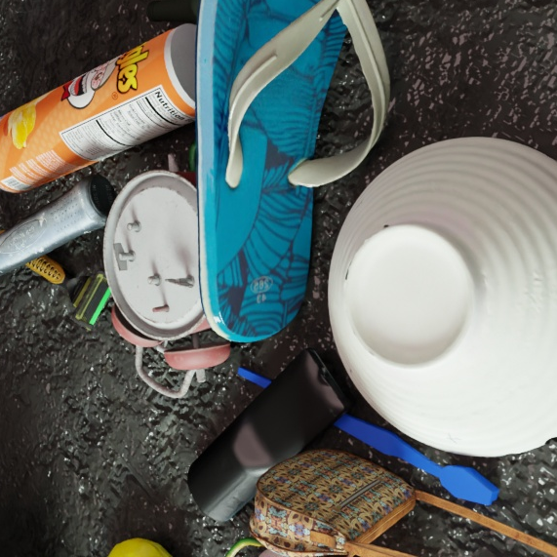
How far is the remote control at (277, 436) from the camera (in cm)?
56.8
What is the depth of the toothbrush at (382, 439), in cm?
53.9
